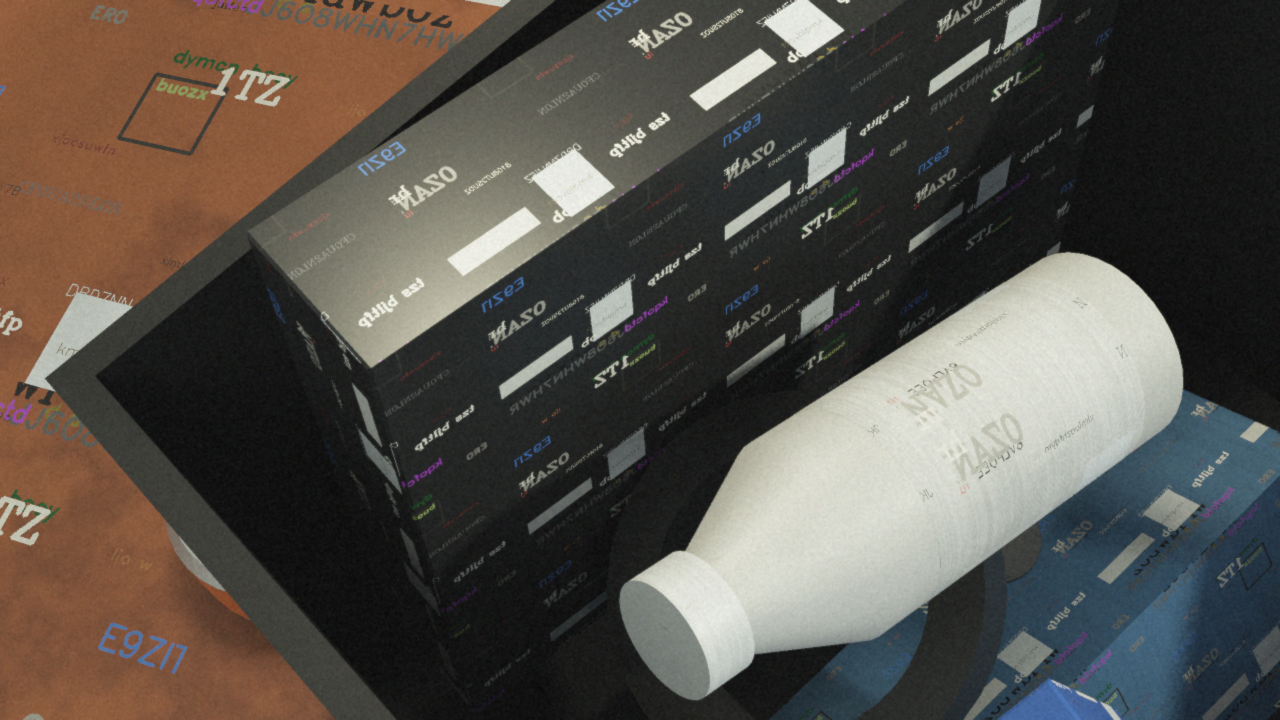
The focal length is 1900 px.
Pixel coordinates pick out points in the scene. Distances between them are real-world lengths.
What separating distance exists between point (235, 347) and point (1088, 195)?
0.978 feet

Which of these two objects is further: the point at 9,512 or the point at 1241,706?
the point at 9,512

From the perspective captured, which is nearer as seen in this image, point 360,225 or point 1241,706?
point 360,225

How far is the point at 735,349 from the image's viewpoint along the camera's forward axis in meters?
0.515

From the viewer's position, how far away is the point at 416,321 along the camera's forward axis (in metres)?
0.407

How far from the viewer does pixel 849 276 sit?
0.533 m

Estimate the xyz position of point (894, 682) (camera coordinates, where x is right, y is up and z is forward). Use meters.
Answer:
(0.071, -0.090, 0.528)

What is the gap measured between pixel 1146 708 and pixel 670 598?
0.181 meters

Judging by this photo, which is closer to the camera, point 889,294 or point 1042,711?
point 1042,711

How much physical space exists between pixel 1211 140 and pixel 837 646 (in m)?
0.198

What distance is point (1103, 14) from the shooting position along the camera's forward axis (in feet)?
1.738

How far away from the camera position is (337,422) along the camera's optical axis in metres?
0.466

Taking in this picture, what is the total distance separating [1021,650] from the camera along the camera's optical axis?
1.690 feet

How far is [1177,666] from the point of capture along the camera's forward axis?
1.708 feet

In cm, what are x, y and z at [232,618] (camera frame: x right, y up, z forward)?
(-14.3, -9.1, 66.9)

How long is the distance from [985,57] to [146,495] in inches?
9.45

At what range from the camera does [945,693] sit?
1.569 ft
